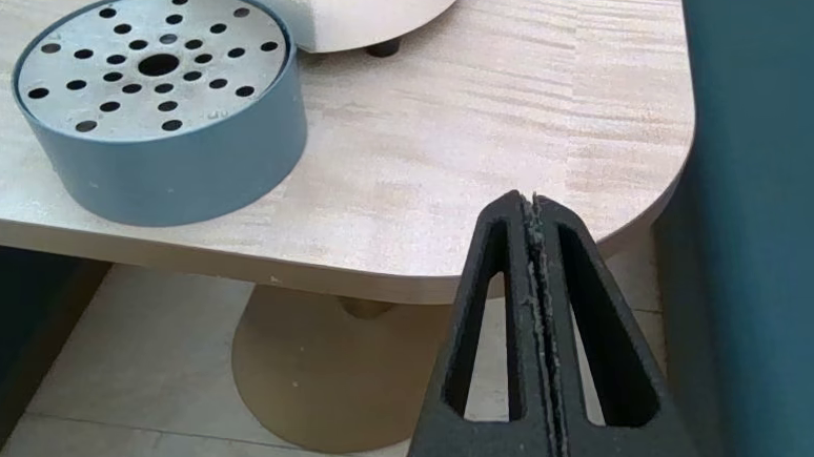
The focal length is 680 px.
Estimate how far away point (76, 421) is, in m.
1.05
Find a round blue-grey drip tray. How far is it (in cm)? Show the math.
Pixel: (155, 78)
Edges: (38, 138), (297, 74)
Span in the image = sqrt((297 - 38)**2 + (138 - 74)**2) = 267 px
Physical span ~ 10.9 cm
Depth = focal length * physical span / span in the image = 680 * 10.9 / 267 = 27.8 cm
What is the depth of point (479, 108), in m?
0.37
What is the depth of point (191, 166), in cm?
28.6
